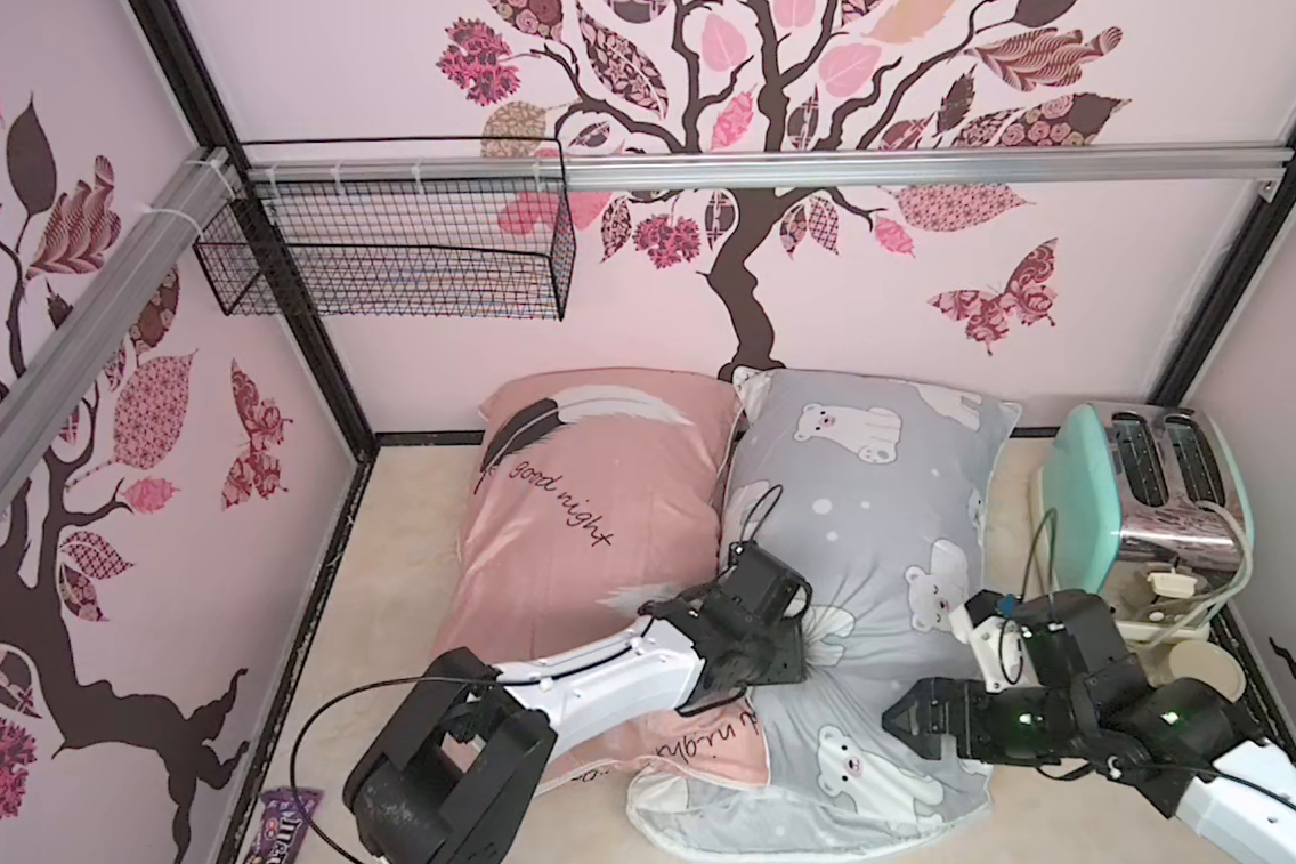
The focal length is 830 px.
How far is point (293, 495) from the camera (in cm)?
108.6
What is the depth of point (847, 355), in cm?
120.8
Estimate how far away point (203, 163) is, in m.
0.87
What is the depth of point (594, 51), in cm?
86.5
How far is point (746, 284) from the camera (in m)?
1.11
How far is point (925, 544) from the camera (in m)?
0.91
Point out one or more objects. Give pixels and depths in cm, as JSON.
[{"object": "black wire basket", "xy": [463, 251], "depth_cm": 81.9}]
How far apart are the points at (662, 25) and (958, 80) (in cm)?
32.5
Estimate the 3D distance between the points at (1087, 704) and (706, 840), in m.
0.44
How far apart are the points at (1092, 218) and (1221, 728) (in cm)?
73.4
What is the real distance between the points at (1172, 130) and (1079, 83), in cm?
15.0
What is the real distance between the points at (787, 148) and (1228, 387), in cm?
68.7
